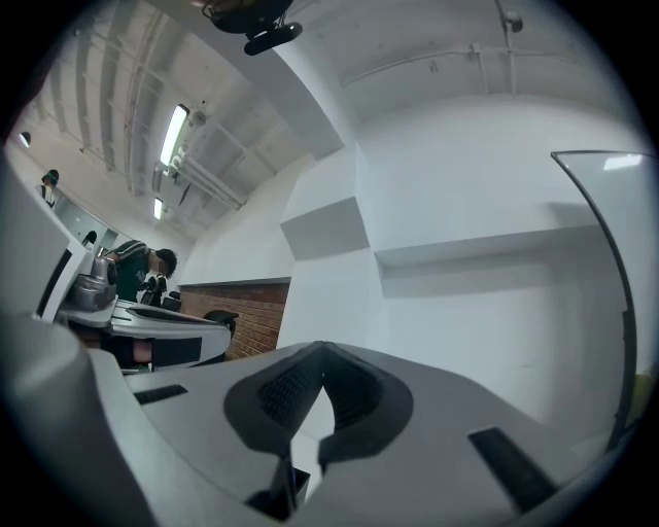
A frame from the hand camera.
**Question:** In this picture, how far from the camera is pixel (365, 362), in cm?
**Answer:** About 7.6 centimeters

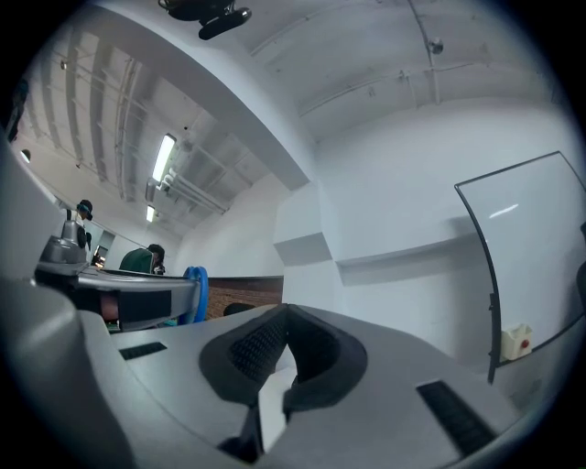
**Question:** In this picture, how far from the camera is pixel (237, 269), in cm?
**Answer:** About 154.8 centimeters

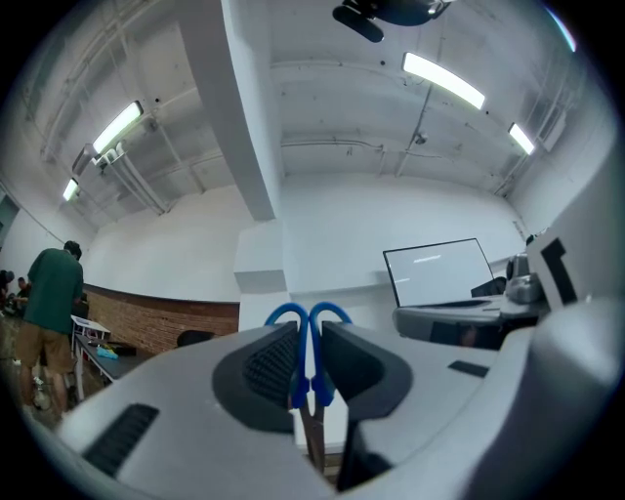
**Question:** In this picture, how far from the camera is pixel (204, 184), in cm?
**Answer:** About 185.2 centimeters

